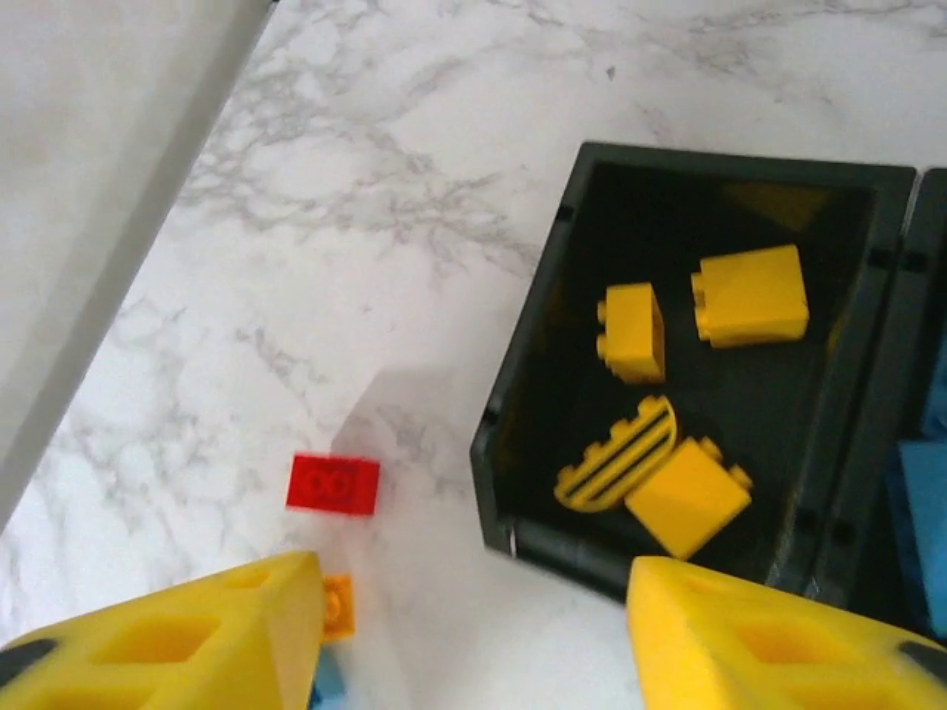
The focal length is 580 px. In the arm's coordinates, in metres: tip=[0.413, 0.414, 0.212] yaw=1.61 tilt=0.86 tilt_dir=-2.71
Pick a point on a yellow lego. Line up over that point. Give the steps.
Yellow lego: pixel (688, 499)
Going straight down, the gripper lands at: (655, 574)
Gap right in the image ≈ 0.021 m
Gap up in the image ≈ 0.029 m
Image right, in the arm's axes = (cos(yaw), sin(yaw)) = (cos(1.61), sin(1.61)) = (-0.039, 0.999)
Image up, in the arm's axes = (-sin(yaw), cos(yaw)) = (-0.999, -0.039)
Move = gap right * image right + gap up * image up = 0.021 * (-0.039, 0.999) + 0.029 * (-0.999, -0.039) = (-0.030, 0.020) m
Target = tip + move = (0.413, 0.414) + (-0.030, 0.020) = (0.383, 0.434) m
Length of the move = sqrt((-0.030)^2 + 0.020^2) = 0.036 m
Lined up already (within 0.02 m)? 0.036 >= 0.02, so no
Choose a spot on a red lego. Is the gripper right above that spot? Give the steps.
Red lego: pixel (333, 484)
Going straight down, the gripper lands at: (655, 574)
Gap right in the image ≈ -0.164 m
Gap up in the image ≈ 0.046 m
Image right, in the arm's axes = (cos(yaw), sin(yaw)) = (cos(1.61), sin(1.61)) = (-0.039, 0.999)
Image up, in the arm's axes = (-sin(yaw), cos(yaw)) = (-0.999, -0.039)
Move = gap right * image right + gap up * image up = -0.164 * (-0.039, 0.999) + 0.046 * (-0.999, -0.039) = (-0.040, -0.166) m
Target = tip + move = (0.413, 0.414) + (-0.040, -0.166) = (0.373, 0.248) m
Length of the move = sqrt((-0.040)^2 + (-0.166)^2) = 0.171 m
Lined up (within 0.02 m)? 0.171 >= 0.02, so no
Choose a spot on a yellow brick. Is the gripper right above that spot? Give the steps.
Yellow brick: pixel (629, 346)
Going straight down, the gripper lands at: (655, 574)
Gap right in the image ≈ 0.006 m (measured parallel to the ground, though from here the point appears left of the landing spot)
Gap up in the image ≈ 0.091 m
Image right, in the arm's axes = (cos(yaw), sin(yaw)) = (cos(1.61), sin(1.61)) = (-0.039, 0.999)
Image up, in the arm's axes = (-sin(yaw), cos(yaw)) = (-0.999, -0.039)
Move = gap right * image right + gap up * image up = 0.006 * (-0.039, 0.999) + 0.091 * (-0.999, -0.039) = (-0.091, 0.002) m
Target = tip + move = (0.413, 0.414) + (-0.091, 0.002) = (0.322, 0.416) m
Length of the move = sqrt((-0.091)^2 + 0.002^2) = 0.091 m
Lined up (within 0.02 m)? 0.091 >= 0.02, so no
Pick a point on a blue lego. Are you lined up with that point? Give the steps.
Blue lego: pixel (922, 457)
Going straight down, the gripper lands at: (655, 574)
Gap right in the image ≈ 0.102 m
Gap up in the image ≈ 0.039 m
Image right, in the arm's axes = (cos(yaw), sin(yaw)) = (cos(1.61), sin(1.61)) = (-0.039, 0.999)
Image up, in the arm's axes = (-sin(yaw), cos(yaw)) = (-0.999, -0.039)
Move = gap right * image right + gap up * image up = 0.102 * (-0.039, 0.999) + 0.039 * (-0.999, -0.039) = (-0.043, 0.100) m
Target = tip + move = (0.413, 0.414) + (-0.043, 0.100) = (0.370, 0.514) m
Length of the move = sqrt((-0.043)^2 + 0.100^2) = 0.109 m
Lined up (within 0.02 m)? 0.109 >= 0.02, so no
